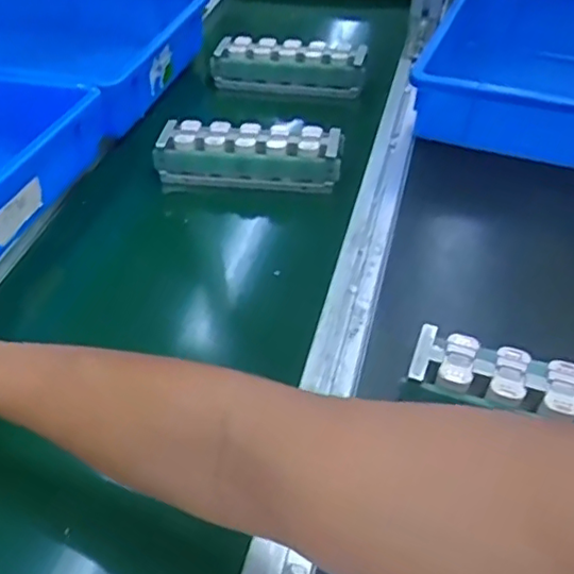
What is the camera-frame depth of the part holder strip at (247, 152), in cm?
67.9
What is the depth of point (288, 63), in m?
0.793
